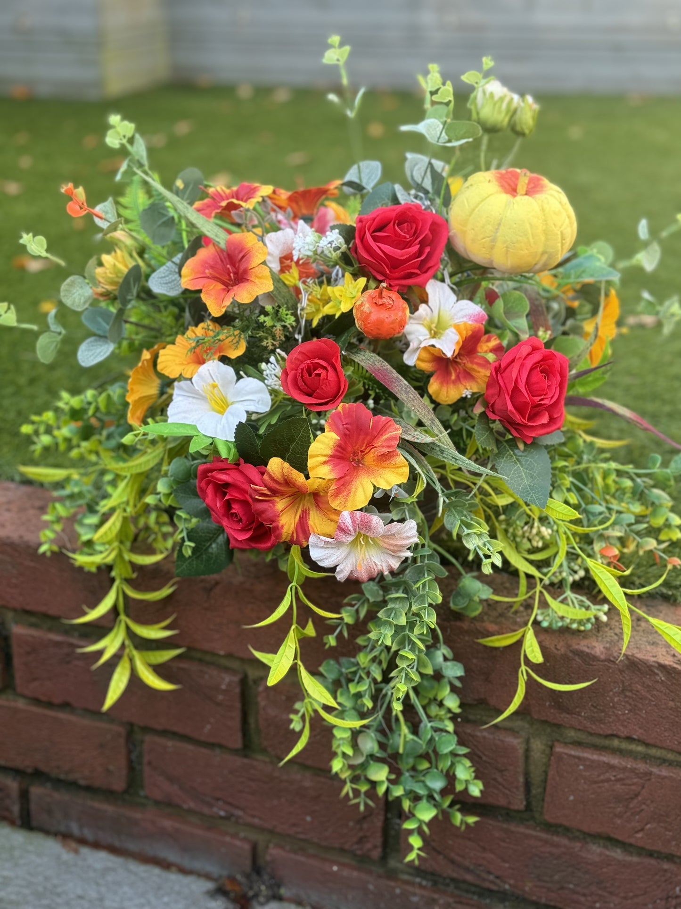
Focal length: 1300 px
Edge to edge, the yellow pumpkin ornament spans 3.8 inches.
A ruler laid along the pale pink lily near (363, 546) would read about 3.0 inches.
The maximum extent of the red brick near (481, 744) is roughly 9.1 inches.
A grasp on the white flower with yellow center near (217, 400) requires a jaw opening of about 2.9 inches.
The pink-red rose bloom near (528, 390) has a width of 3.0 inches.
